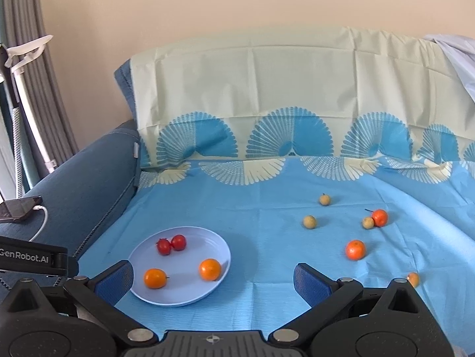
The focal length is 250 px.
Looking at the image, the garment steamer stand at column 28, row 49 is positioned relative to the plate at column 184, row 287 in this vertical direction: up.
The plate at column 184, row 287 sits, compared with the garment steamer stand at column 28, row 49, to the right in the photo.
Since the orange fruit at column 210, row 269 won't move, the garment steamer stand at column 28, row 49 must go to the right in the image to meet it.
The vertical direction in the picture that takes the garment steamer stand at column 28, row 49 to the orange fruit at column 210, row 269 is down.
